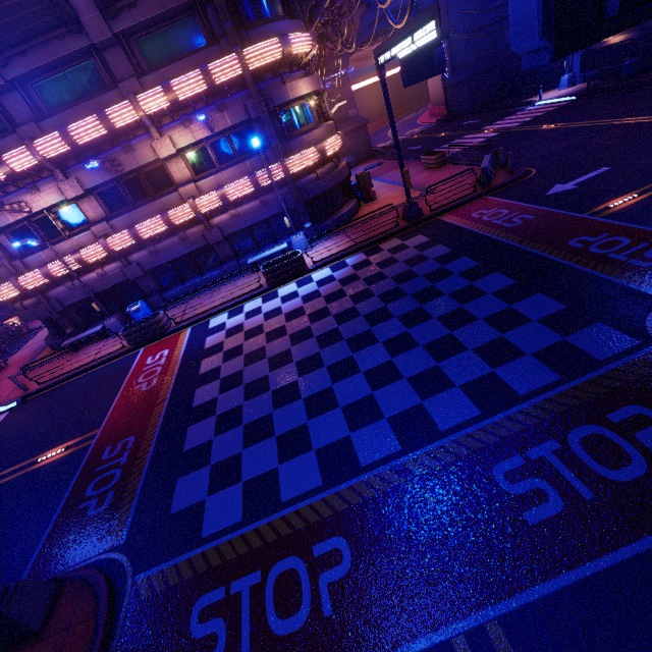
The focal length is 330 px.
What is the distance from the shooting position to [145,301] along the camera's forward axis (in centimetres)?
1980

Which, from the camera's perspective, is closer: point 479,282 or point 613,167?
point 479,282

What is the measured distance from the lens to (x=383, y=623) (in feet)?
15.4

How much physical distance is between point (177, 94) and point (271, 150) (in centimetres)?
469

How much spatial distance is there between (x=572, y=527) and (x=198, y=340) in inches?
545

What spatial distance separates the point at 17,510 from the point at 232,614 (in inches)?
339

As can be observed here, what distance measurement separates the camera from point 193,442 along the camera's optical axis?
929 centimetres

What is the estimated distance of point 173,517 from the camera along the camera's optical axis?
24.5 ft

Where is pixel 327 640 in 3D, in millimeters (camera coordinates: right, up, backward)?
(22, -4587, -4758)

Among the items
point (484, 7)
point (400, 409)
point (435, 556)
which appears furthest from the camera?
point (484, 7)

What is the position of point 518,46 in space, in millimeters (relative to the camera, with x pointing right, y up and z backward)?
(1384, 2016, -2350)

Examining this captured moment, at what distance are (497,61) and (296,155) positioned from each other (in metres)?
34.7

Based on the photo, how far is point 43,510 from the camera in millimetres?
9211

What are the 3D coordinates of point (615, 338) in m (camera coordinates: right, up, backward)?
(6.32, -0.28, -7.11)

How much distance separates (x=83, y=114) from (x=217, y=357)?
13.1 meters

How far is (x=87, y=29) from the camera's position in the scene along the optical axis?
13664 millimetres

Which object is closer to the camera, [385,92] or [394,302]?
[394,302]

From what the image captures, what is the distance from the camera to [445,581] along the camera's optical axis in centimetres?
482

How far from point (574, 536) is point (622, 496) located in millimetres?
1000

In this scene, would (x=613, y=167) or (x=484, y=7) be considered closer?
(x=613, y=167)

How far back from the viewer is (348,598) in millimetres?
5070

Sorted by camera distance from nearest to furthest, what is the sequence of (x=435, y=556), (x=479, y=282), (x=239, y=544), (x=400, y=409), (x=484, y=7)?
(x=435, y=556) < (x=239, y=544) < (x=400, y=409) < (x=479, y=282) < (x=484, y=7)

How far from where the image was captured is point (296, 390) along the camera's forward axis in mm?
9500
